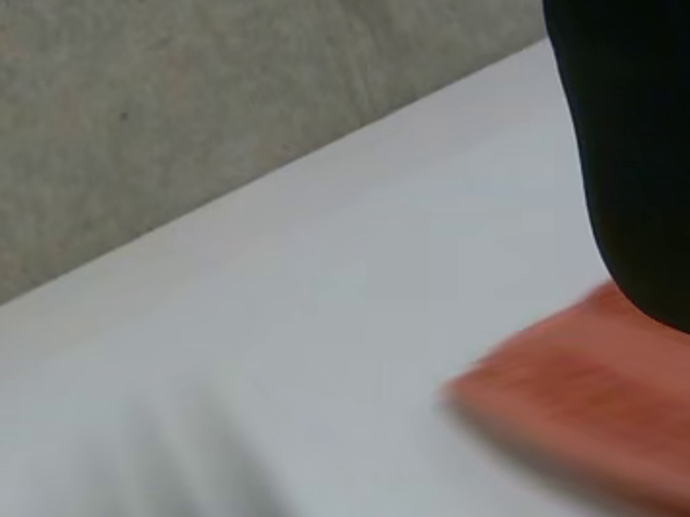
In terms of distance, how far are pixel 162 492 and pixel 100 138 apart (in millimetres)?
391

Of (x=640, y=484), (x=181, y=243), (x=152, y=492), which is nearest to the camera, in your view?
(x=640, y=484)

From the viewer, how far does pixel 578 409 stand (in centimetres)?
27.0

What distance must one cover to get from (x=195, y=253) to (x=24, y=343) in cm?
13.4

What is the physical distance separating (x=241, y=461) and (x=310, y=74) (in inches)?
17.74

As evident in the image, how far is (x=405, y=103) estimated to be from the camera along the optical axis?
2.392 feet

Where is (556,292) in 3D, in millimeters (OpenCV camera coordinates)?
(88, 14, 338)

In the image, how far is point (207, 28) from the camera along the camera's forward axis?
630 mm

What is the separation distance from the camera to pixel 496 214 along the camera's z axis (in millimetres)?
427

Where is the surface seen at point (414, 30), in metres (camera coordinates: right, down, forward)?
(0.064, -0.213, 0.714)

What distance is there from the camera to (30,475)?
0.342 metres

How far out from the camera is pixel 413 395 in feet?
1.005

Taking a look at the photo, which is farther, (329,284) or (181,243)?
(181,243)

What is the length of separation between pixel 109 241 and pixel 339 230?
0.248 meters

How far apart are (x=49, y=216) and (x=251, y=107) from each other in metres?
0.198

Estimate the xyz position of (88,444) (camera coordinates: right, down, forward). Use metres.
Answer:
(-0.120, 0.087, 0.350)

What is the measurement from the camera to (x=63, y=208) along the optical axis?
24.21 inches

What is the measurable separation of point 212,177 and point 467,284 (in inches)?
13.91

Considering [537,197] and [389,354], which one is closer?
[389,354]

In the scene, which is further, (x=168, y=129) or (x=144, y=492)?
(x=168, y=129)

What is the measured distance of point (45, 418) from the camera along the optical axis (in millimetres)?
386

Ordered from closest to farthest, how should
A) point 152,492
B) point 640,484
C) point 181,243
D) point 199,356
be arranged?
point 640,484 → point 152,492 → point 199,356 → point 181,243

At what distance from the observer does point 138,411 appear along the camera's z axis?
36.3 centimetres
